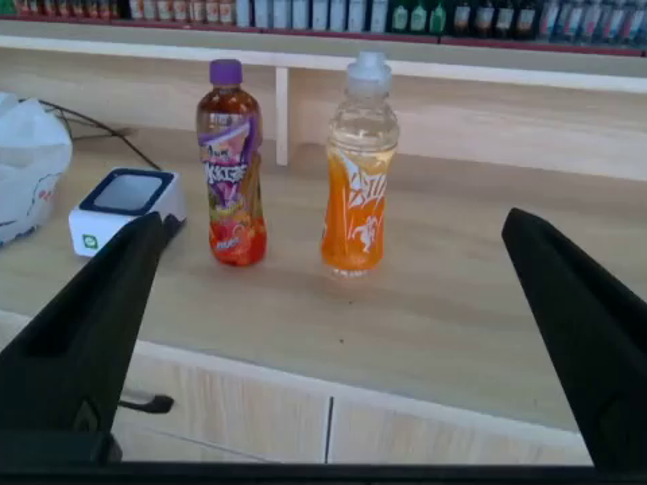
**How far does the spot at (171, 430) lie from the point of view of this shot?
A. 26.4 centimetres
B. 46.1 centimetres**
B

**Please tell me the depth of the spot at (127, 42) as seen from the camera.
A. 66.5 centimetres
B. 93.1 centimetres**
A

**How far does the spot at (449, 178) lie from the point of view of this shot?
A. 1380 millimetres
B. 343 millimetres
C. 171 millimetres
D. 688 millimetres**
D

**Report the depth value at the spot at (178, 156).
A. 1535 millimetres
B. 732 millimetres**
B

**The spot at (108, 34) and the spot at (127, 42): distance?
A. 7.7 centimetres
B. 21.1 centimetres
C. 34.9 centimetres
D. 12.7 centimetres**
A

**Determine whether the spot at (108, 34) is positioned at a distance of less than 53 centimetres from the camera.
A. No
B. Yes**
A

